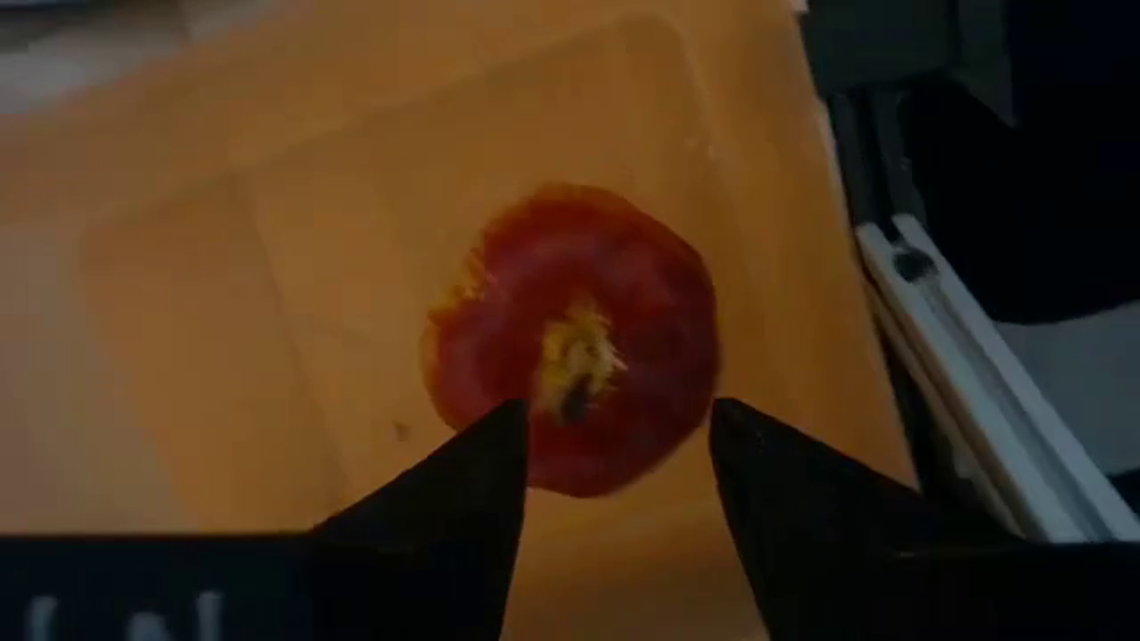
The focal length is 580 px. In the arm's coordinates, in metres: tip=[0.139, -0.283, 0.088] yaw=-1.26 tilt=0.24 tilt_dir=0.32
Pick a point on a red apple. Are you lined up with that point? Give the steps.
Red apple: pixel (574, 339)
Where the gripper would land: (619, 402)
Error right in the image ≈ -0.010 m
Error up in the image ≈ 0.014 m
Image right, in the arm's axes = (cos(yaw), sin(yaw)) = (cos(-1.26), sin(-1.26)) = (0.306, -0.952)
Image up, in the arm's axes = (-sin(yaw), cos(yaw)) = (0.952, 0.306)
Move = error right × image right + error up × image up = -0.010 × (0.306, -0.952) + 0.014 × (0.952, 0.306) = (0.010, 0.014) m
Target = tip + move = (0.139, -0.283) + (0.010, 0.014) = (0.149, -0.269) m
Distance to move = √(0.010² + 0.014²) = 0.017 m
Lined up (within 0.02 m)? 0.017 < 0.02, so yes
